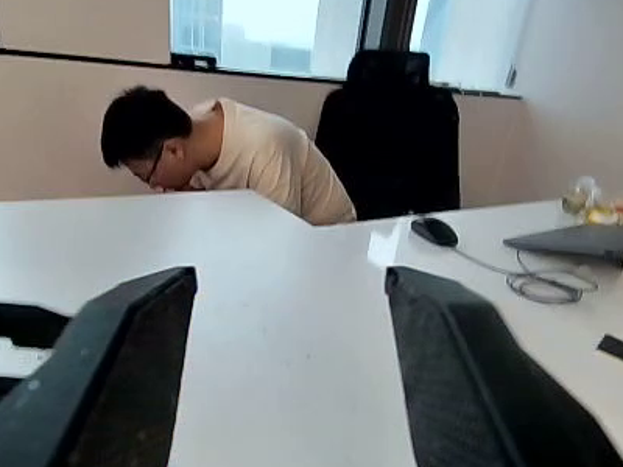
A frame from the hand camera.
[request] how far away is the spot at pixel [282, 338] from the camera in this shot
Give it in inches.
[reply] 20.1in
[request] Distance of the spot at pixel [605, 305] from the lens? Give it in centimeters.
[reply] 66.9cm
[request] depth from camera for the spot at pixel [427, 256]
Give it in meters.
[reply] 0.779m
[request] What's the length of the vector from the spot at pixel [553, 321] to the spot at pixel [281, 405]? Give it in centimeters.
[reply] 39.4cm
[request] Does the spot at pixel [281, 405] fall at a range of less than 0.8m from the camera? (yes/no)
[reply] yes
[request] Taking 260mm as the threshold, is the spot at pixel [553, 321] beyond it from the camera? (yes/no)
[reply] yes
